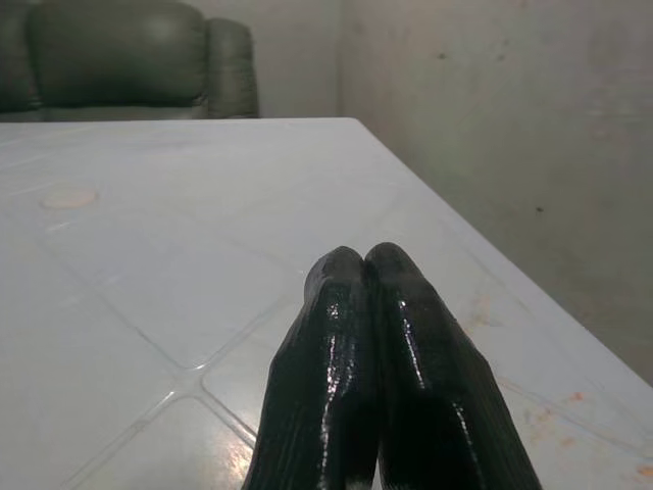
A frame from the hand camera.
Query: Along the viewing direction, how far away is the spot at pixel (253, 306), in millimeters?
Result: 247
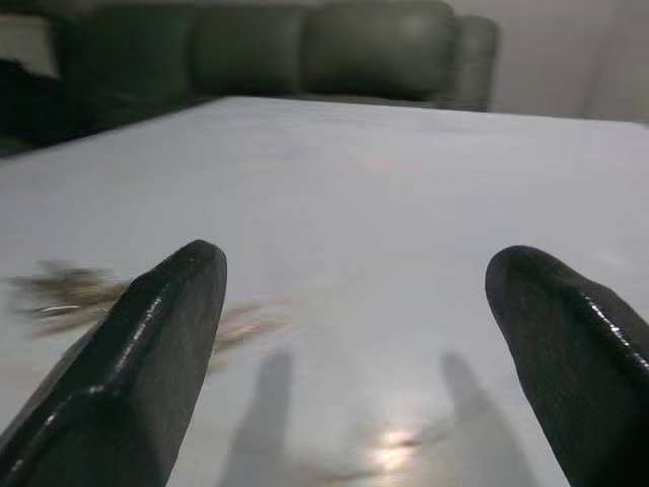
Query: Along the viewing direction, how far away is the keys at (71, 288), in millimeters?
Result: 233
